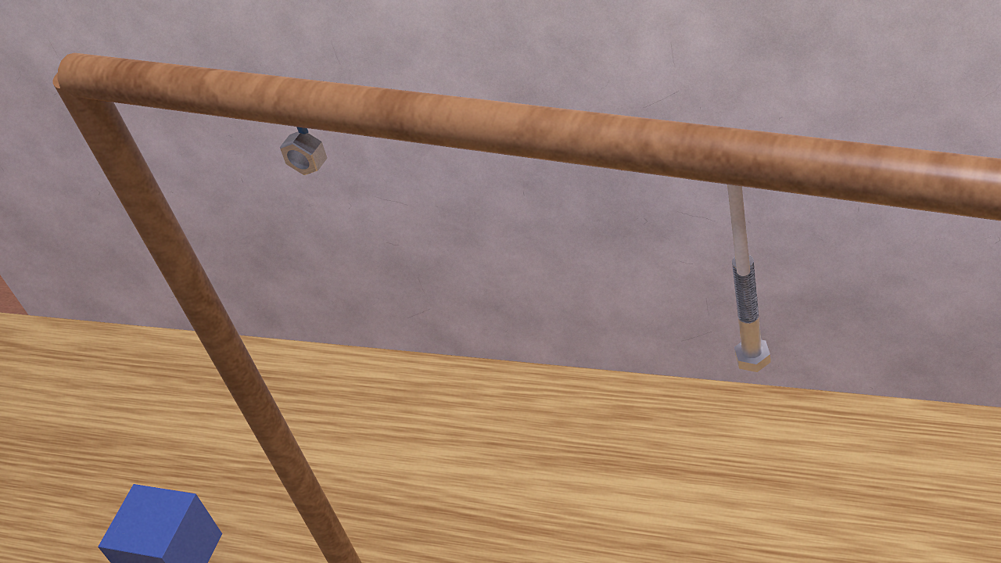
(1) What's the camera's distance to pixel 765,320 in centimeters? Spell it out.
Solution: Ninety-five centimetres.
(2) What's the camera's distance to the bolt located at 749,325 in centimeters? Spell it out.
Solution: Thirty centimetres.
(3) What's the camera's distance to the cube located at 160,528 in centimeters? Spell it out.
Solution: Sixty-eight centimetres.
(4) What's the camera's distance to pixel 145,228 in centimeters? Spell it out.
Solution: Thirty-seven centimetres.
(5) What's the camera's distance to the nut located at 303,152 in centimeters? Spell it out.
Solution: Thirty-one centimetres.
(6) What's the camera's distance to pixel 389,217 in centimeters? Spell it out.
Solution: Ninety-eight centimetres.
